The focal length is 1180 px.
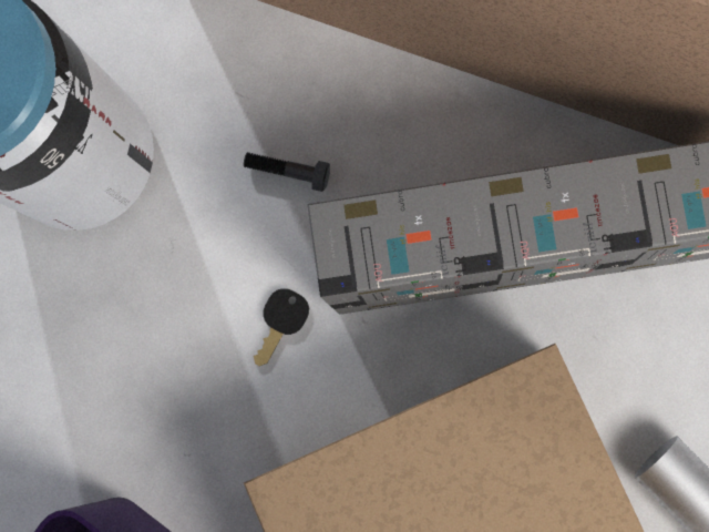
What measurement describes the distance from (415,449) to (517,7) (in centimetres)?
18.2

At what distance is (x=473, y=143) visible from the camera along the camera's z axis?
1.855 ft

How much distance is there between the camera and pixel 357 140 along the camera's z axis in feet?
1.87

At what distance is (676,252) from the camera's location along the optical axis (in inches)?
19.74

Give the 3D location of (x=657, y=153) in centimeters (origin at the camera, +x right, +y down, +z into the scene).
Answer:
(12.2, -4.5, 47.4)

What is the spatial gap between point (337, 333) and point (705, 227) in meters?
0.18

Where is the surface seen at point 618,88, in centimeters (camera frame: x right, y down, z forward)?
(11.4, -7.7, 50.8)

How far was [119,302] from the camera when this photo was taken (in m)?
0.57

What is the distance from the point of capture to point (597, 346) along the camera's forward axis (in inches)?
21.58

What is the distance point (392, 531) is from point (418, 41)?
225 millimetres

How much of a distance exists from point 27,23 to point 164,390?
0.659ft

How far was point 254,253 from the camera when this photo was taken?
1.862 feet

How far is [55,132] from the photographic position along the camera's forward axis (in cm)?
44.8

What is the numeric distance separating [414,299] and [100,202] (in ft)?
0.49

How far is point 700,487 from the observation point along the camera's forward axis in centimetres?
51.1

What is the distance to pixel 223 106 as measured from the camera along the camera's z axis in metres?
0.58

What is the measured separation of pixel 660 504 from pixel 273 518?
181 millimetres

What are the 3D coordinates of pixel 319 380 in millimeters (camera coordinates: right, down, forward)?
(-17, 54, 557)
